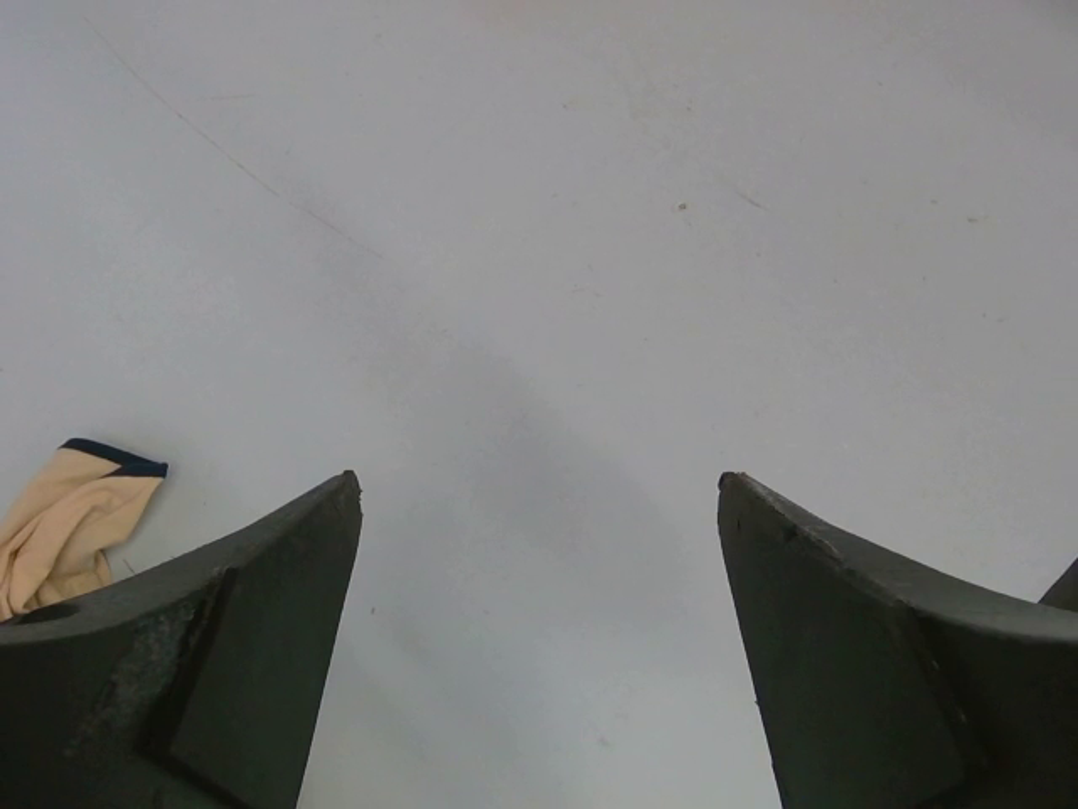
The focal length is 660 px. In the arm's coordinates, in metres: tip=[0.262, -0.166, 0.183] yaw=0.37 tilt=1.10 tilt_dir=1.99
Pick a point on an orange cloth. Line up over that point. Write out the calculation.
Orange cloth: at (85, 504)
Where the gripper would land: (577, 524)
Error right in the picture ≈ -0.227 m
Error up in the picture ≈ 0.010 m
Picture right, in the arm's axes = (cos(yaw), sin(yaw)) = (cos(0.37), sin(0.37)) = (0.932, 0.362)
Picture up, in the arm's axes = (-sin(yaw), cos(yaw)) = (-0.362, 0.932)
Move = error right × picture right + error up × picture up = -0.227 × (0.932, 0.362) + 0.010 × (-0.362, 0.932) = (-0.215, -0.073) m
Target = tip + move = (0.262, -0.166) + (-0.215, -0.073) = (0.047, -0.239) m
Length of the move = √((-0.215)² + (-0.073)²) = 0.227 m
Already lined up (within 0.02 m)? 0.227 ≥ 0.02, so no
